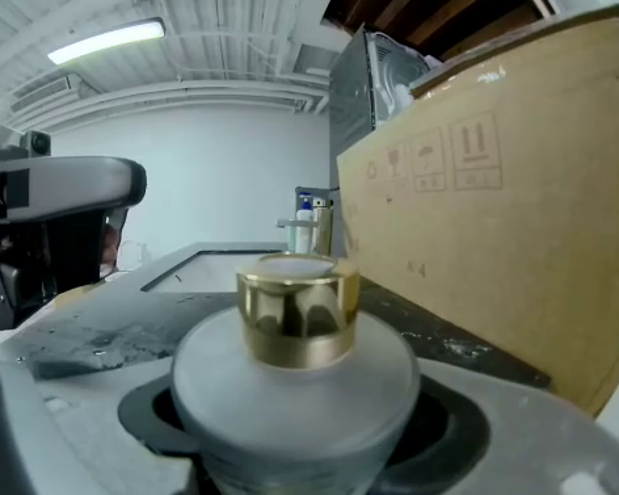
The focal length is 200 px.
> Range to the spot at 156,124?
6.4 feet.
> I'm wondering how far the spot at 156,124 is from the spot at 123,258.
6.0 feet.
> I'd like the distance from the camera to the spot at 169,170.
7.0 feet.
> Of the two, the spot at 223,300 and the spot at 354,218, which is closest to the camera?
The spot at 223,300.
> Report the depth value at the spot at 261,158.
8.1 feet.
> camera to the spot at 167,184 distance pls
7.0 feet.
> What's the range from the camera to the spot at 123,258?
6.5 feet.
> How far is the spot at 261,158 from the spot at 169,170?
4.0 feet.
